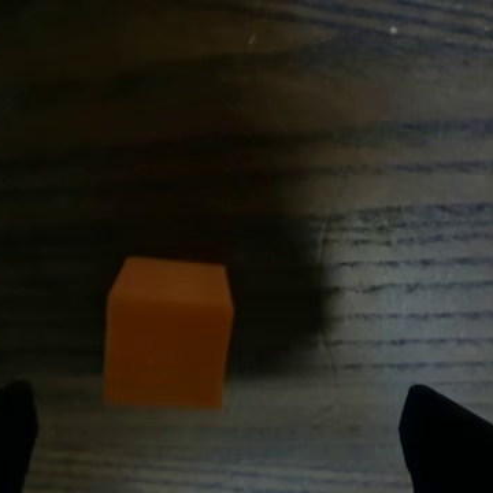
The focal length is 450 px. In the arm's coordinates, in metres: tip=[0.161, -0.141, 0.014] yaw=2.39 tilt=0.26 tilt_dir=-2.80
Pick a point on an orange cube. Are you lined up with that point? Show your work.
Orange cube: pixel (170, 333)
Going straight down, the gripper lands at: (213, 411)
Gap right in the picture ~ -0.009 m
Gap up in the picture ~ 0.019 m
Picture right, in the arm's axes = (cos(yaw), sin(yaw)) = (cos(2.39), sin(2.39)) = (-0.731, 0.683)
Picture up, in the arm's axes = (-sin(yaw), cos(yaw)) = (-0.683, -0.731)
Move = gap right * picture right + gap up * picture up = -0.009 * (-0.731, 0.683) + 0.019 * (-0.683, -0.731) = (-0.006, -0.020) m
New position = tip + move = (0.161, -0.141) + (-0.006, -0.020) = (0.155, -0.161) m
Length of the move = sqrt((-0.006)**2 + (-0.020)**2) = 0.021 m
Lined up (within 0.02 m)? 0.021 >= 0.02, so no
